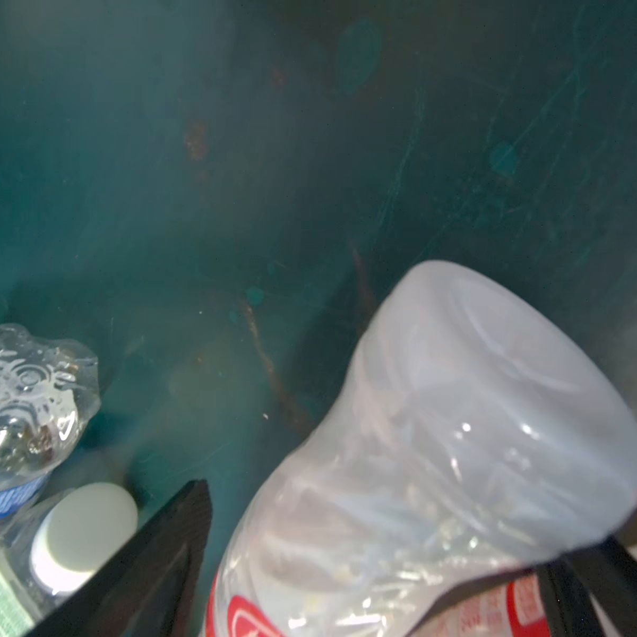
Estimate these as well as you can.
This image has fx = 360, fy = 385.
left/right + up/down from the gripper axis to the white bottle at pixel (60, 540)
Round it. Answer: 13 cm left, then 8 cm down
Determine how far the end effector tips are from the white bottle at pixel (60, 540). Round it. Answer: about 16 cm
